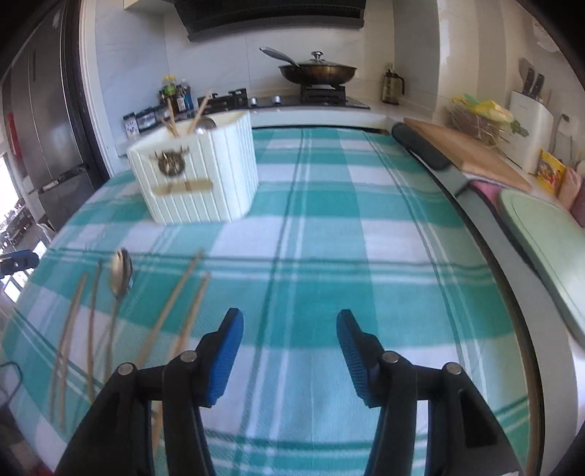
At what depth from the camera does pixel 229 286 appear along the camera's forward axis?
0.218 metres

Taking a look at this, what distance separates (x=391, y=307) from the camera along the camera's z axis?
0.188 m

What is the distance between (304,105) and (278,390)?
793 mm

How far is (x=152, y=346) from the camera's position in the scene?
16.9 centimetres

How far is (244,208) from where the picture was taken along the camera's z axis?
0.294 metres

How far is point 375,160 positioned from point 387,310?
0.355 metres

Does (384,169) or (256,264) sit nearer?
(256,264)

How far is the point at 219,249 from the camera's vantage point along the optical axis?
257 millimetres

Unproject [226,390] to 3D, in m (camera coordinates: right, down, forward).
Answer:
(-0.048, 0.105, 0.145)

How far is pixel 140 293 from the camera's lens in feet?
0.698

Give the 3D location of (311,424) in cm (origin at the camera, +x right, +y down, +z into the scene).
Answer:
(1.6, 12.1, 12.4)

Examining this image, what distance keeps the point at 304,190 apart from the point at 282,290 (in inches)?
7.33

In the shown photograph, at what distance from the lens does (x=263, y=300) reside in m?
0.205

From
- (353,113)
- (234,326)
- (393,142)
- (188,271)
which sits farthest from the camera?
(353,113)

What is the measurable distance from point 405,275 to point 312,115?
0.583 m

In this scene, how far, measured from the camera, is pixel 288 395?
0.142 metres

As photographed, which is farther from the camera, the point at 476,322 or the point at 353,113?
the point at 353,113

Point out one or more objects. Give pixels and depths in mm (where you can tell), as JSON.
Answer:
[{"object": "knife block", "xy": [529, 109]}, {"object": "green board", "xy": [540, 234]}, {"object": "cream ribbed utensil holder", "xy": [197, 171], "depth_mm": 237}, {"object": "lidded pan", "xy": [318, 71], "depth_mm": 617}, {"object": "wooden board", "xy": [464, 150], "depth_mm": 300}, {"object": "metal spoon", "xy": [121, 273], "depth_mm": 215}]
